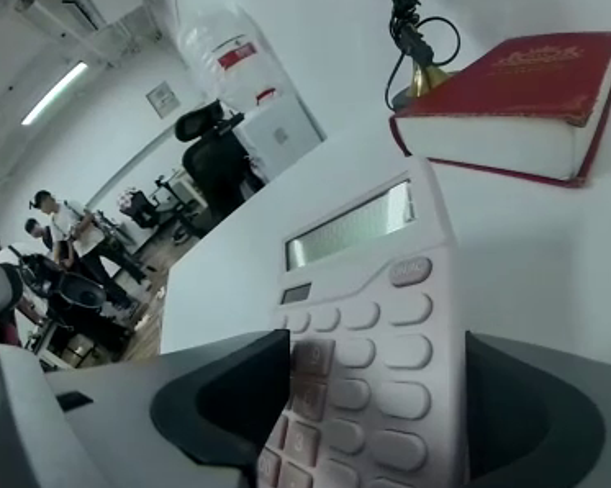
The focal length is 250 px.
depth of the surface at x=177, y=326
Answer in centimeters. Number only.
29

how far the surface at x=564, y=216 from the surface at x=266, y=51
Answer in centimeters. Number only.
120

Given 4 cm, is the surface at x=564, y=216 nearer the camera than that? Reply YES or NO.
NO

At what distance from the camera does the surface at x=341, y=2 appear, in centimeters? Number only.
42

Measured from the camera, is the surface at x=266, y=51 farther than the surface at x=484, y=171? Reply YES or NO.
YES

